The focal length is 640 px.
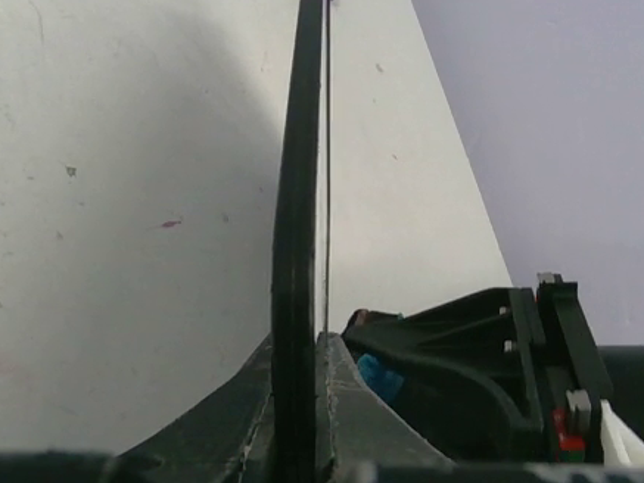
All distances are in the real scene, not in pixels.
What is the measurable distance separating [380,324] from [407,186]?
293 mm

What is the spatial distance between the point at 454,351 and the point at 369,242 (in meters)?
0.214

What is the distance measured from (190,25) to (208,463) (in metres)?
0.345

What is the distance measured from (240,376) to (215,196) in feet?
0.791

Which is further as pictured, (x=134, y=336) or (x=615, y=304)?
(x=615, y=304)

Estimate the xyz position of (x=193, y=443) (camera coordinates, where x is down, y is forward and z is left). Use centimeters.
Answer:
(2.6, 8.1, 1.7)

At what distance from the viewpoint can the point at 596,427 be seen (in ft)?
0.644

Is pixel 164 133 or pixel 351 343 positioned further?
pixel 164 133

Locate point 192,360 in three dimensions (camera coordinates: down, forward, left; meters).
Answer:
(0.054, 0.291, 0.059)

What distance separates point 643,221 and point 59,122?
0.637 m

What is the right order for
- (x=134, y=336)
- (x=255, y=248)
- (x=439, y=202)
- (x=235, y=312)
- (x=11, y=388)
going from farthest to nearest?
(x=439, y=202), (x=255, y=248), (x=235, y=312), (x=134, y=336), (x=11, y=388)

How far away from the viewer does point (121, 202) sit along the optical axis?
28.7cm

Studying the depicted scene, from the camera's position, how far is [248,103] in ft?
1.316

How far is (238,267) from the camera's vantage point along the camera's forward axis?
1.119 ft

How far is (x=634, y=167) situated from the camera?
70.1cm

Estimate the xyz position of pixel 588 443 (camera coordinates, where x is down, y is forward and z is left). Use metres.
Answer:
(0.064, 0.197, -0.084)

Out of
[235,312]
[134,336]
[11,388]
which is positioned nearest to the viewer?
[11,388]

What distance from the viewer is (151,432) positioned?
0.259 metres

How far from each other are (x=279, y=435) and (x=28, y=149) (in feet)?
0.683

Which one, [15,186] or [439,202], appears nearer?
[15,186]

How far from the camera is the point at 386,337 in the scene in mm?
286

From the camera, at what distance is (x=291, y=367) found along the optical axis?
91 millimetres

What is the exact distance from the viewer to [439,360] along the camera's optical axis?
252 mm
